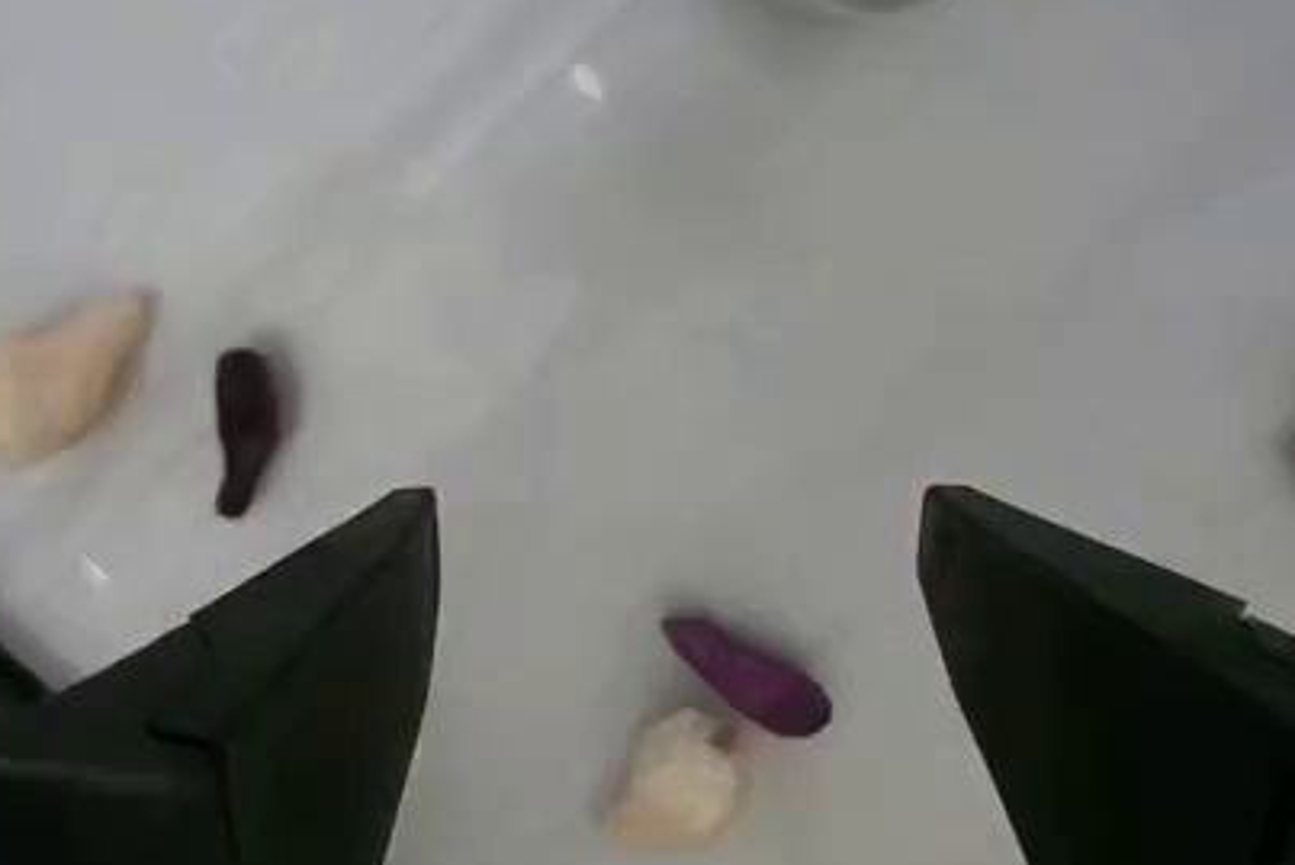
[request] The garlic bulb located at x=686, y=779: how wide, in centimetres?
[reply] About 3.6 cm.
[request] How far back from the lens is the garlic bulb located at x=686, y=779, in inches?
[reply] About 12.7 in.
